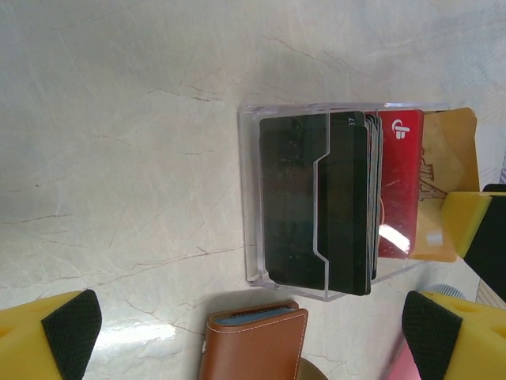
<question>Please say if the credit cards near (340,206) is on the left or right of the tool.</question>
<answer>Right</answer>
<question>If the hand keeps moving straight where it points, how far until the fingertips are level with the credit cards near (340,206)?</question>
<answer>7.0 centimetres</answer>
